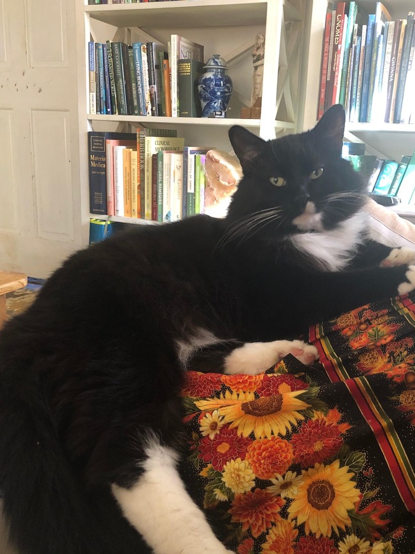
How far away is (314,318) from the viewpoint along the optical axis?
0.98 m

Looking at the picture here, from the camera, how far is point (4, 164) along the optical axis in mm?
3392

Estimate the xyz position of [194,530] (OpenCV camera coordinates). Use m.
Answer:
(-0.02, 0.38, 0.67)

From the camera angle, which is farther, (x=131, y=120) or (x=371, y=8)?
(x=131, y=120)

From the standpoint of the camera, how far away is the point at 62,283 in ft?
3.39

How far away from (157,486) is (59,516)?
150 millimetres

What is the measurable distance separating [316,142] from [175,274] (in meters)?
0.54

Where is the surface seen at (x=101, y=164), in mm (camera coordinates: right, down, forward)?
(-591, -626, 2606)

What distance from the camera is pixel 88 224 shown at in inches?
107

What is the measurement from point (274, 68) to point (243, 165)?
3.19ft

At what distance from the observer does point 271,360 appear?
94cm

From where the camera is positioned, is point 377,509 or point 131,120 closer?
point 377,509

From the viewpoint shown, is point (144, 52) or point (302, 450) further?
point (144, 52)

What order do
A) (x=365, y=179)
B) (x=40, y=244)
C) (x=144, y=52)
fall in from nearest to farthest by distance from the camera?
(x=365, y=179)
(x=144, y=52)
(x=40, y=244)

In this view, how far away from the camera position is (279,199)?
1214mm

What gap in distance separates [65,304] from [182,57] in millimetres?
1809

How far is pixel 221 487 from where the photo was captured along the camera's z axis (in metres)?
0.68

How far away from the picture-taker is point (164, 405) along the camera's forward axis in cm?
81

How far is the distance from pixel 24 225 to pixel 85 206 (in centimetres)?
96

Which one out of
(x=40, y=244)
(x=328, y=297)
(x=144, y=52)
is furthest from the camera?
(x=40, y=244)

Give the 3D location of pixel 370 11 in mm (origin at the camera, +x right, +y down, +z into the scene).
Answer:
(722, -1172, 2055)

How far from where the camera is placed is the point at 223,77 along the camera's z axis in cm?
233

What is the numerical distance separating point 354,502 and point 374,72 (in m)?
1.83
